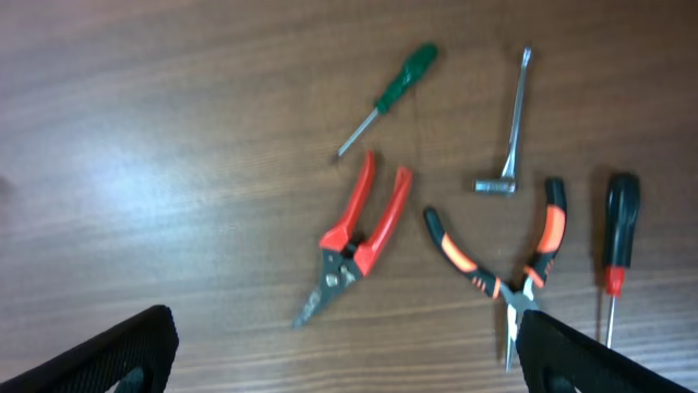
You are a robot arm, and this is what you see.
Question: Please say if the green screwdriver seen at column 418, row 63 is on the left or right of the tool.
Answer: right

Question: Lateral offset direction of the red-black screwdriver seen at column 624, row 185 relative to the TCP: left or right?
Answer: right

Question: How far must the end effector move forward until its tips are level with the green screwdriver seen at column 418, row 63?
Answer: 25.4 centimetres

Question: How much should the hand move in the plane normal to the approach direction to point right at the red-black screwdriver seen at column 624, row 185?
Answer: 21.9 centimetres right and 3.7 centimetres down

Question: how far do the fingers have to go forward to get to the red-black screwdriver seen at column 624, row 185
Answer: 18.6 centimetres

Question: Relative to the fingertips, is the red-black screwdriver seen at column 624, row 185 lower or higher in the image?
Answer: higher

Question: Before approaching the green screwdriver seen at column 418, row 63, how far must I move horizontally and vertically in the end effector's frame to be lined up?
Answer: 6.1 centimetres right and 4.8 centimetres up

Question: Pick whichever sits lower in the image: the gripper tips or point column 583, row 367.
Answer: point column 583, row 367

